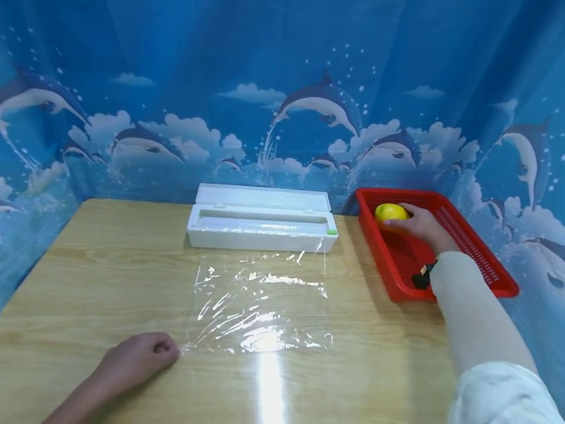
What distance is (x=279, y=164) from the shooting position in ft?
2.236

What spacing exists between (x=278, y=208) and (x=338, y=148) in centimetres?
21.1

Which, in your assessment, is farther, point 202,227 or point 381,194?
point 381,194

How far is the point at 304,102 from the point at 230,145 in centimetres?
19.4

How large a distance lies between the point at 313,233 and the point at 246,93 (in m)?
0.362

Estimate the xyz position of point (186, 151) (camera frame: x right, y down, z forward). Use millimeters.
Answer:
(-225, -157, 649)

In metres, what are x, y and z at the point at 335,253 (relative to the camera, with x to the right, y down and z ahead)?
(0.135, 0.118, 0.715)

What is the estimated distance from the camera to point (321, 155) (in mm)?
669

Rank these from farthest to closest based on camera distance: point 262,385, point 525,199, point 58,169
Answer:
point 58,169 → point 525,199 → point 262,385

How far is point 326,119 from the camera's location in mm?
604

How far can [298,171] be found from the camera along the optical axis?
0.696 metres

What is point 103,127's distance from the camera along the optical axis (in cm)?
59.6

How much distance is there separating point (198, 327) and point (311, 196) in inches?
16.62

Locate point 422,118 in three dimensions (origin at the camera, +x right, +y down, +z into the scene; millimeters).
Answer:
(314, -233, 636)

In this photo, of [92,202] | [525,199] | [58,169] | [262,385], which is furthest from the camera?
[92,202]

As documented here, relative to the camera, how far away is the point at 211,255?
64.3 cm

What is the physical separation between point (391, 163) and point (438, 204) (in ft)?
0.665

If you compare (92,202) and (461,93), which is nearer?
(461,93)

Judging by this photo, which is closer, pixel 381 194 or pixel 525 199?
pixel 525 199

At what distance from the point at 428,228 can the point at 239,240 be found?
1.357 feet

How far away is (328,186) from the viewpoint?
0.740 m

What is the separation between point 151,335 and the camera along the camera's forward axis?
44.2cm

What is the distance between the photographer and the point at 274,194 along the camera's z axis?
706mm
